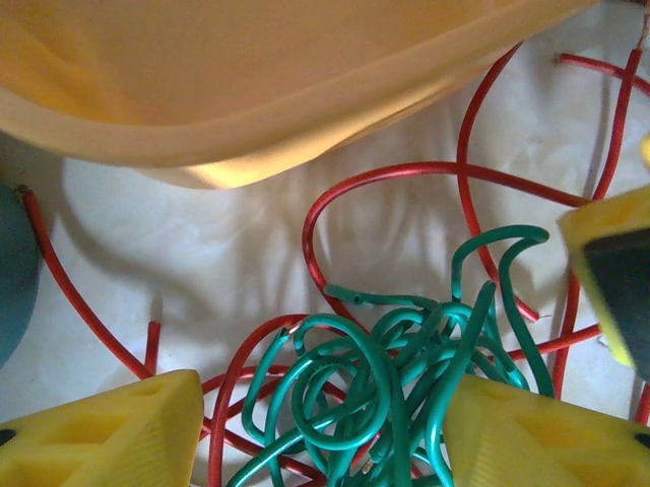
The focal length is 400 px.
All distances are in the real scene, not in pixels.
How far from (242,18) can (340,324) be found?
0.103 meters

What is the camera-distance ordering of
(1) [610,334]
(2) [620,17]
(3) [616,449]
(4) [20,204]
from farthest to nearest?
(2) [620,17] > (4) [20,204] > (1) [610,334] > (3) [616,449]

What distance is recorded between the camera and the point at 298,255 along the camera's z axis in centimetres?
12.6

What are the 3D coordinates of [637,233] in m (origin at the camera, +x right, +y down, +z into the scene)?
(0.057, -0.002, 0.070)

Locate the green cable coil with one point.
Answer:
(386,376)

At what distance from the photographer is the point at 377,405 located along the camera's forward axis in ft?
0.303

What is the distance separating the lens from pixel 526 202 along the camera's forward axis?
0.136 metres

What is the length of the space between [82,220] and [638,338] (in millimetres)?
146

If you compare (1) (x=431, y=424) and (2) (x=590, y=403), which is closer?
(1) (x=431, y=424)

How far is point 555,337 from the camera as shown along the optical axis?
0.131 meters

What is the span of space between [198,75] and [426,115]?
0.076m

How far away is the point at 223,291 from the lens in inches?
4.83

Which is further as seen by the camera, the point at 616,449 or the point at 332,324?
the point at 332,324

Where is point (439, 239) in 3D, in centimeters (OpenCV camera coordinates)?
(4.0, -0.2, 13.1)

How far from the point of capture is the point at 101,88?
0.118 metres

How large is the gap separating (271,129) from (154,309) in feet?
0.265

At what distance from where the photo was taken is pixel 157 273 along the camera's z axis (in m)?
0.122

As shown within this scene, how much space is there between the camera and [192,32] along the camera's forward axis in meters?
0.128
